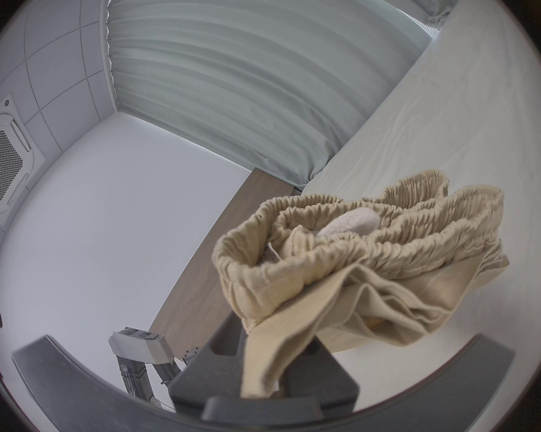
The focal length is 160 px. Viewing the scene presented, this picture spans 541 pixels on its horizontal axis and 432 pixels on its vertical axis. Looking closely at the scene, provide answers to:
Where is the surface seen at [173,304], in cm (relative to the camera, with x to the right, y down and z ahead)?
(-55.5, 51.2, 73.8)

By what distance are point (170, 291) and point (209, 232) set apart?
1.476 ft

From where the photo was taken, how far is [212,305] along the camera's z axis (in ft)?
2.615

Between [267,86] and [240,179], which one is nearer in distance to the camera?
[267,86]

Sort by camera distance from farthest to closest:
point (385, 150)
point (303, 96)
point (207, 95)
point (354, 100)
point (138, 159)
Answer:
point (138, 159) → point (207, 95) → point (303, 96) → point (354, 100) → point (385, 150)

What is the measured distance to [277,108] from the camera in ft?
2.994

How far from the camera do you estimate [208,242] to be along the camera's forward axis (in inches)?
38.24

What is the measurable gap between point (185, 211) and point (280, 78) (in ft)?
3.580

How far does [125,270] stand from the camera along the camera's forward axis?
0.733 m

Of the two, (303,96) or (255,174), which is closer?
(303,96)

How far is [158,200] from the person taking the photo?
1.019 meters

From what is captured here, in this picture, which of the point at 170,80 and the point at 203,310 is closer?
the point at 203,310

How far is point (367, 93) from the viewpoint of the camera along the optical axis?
0.659 meters

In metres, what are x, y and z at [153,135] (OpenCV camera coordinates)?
(-1.206, -0.835, 1.270)

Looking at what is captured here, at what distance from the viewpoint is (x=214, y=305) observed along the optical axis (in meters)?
0.802

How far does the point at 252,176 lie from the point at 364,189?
978 millimetres

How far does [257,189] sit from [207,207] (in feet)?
1.403

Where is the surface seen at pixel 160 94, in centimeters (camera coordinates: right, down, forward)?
(-99.0, -111.0, 100.0)

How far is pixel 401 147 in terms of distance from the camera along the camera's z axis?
383 mm

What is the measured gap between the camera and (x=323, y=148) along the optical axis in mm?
1014

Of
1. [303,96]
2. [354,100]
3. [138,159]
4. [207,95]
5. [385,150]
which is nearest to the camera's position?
[385,150]

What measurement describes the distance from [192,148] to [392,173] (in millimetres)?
1556

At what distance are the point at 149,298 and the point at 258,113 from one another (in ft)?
4.622
